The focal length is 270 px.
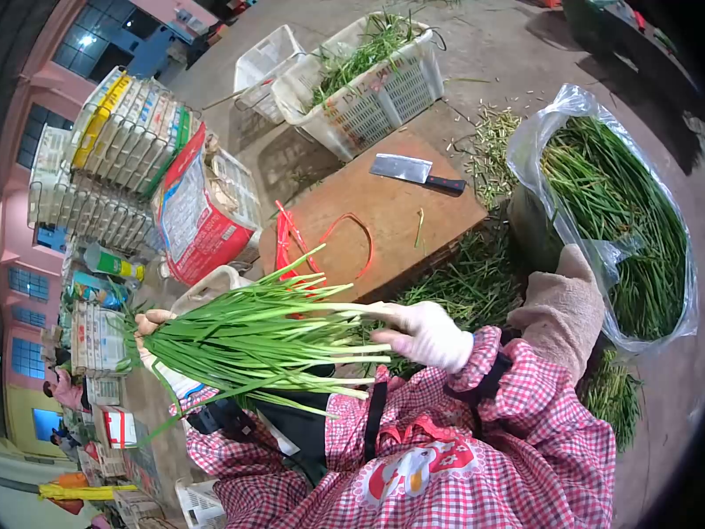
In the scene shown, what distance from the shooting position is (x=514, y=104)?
2.794 ft

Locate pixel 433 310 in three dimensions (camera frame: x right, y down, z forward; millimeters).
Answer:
(105, 59, 337)

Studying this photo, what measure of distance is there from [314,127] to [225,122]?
152.2cm

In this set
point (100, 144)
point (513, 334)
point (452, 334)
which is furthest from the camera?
point (100, 144)

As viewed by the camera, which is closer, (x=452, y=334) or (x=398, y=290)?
(x=452, y=334)

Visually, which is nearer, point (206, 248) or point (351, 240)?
point (351, 240)

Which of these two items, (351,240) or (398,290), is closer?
(351,240)

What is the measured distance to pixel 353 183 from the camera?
2.403 ft

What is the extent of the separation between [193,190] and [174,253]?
0.932 feet

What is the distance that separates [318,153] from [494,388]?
126.7 cm

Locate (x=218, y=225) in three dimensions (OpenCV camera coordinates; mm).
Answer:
(-484, -140, 893)

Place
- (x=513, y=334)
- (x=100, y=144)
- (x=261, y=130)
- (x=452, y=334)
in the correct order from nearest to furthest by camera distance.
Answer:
(x=452, y=334) → (x=513, y=334) → (x=100, y=144) → (x=261, y=130)

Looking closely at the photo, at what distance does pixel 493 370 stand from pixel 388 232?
433mm

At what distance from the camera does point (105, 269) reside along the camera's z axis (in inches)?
65.72

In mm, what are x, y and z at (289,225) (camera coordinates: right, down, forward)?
(-185, -116, 783)

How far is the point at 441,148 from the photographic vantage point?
969mm

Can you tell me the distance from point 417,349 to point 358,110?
0.900m

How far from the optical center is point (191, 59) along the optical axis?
369.1 cm

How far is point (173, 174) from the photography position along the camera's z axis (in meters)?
1.180

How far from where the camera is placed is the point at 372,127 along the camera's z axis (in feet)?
3.320

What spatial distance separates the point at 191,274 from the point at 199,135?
73.9cm

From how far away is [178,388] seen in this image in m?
0.278

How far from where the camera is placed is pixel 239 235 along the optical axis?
953 millimetres
